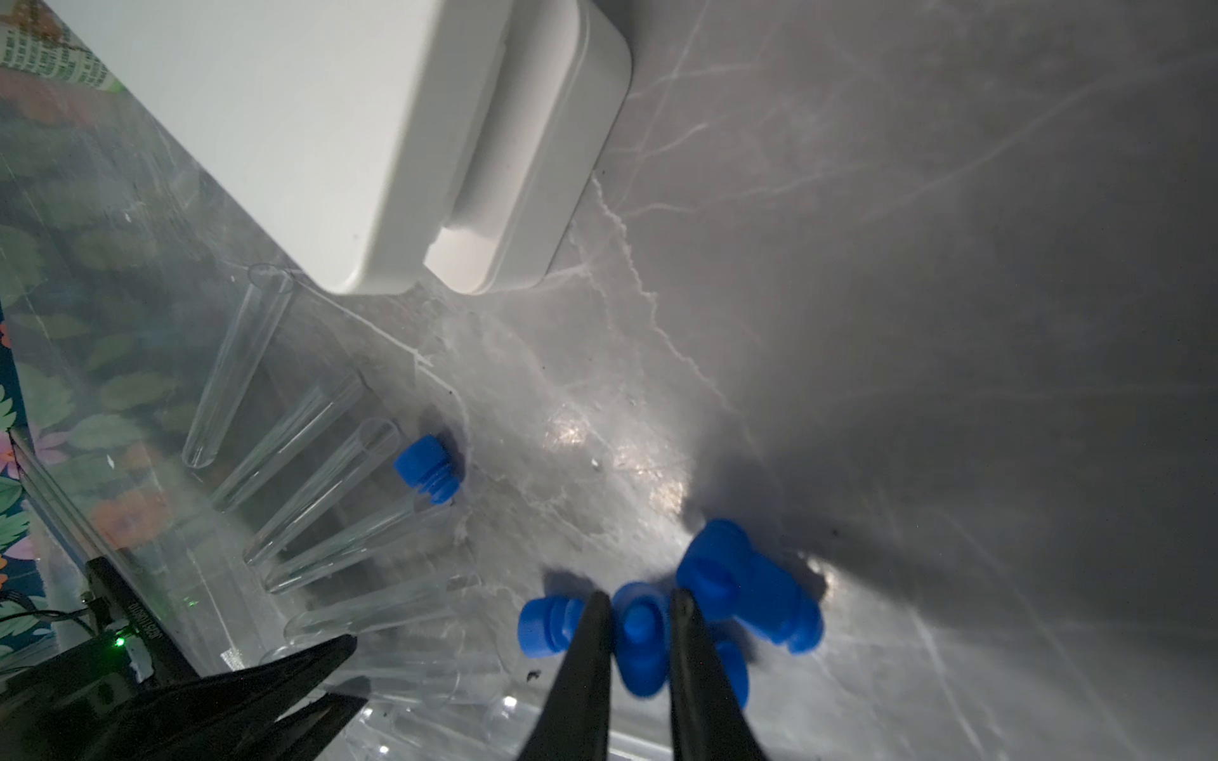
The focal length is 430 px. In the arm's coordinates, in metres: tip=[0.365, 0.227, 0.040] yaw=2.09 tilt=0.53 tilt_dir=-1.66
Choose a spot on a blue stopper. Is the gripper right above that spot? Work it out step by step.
Blue stopper: at (637, 633)
Going straight down, the gripper lands at: (673, 549)
Offset right in the image ≈ 0.007 m (as if seen from straight overhead; perspective puts the point's pixel left of the landing spot)
Offset up in the image ≈ 0.005 m (as if seen from straight overhead; perspective puts the point's pixel below the landing spot)
Image right, in the arm's axes = (cos(yaw), sin(yaw)) = (cos(2.09), sin(2.09)) = (-0.496, 0.868)
Image up, in the arm's axes = (-sin(yaw), cos(yaw)) = (-0.868, -0.496)
Move = offset right * image right + offset up * image up = 0.007 * (-0.496, 0.868) + 0.005 * (-0.868, -0.496) = (-0.008, 0.004) m
Target = tip + move = (0.365, 0.227) + (-0.008, 0.004) = (0.357, 0.231) m
Distance to move = sqrt((-0.008)^2 + 0.004^2) = 0.009 m
Lined up (within 0.02 m)? 0.009 < 0.02, so yes
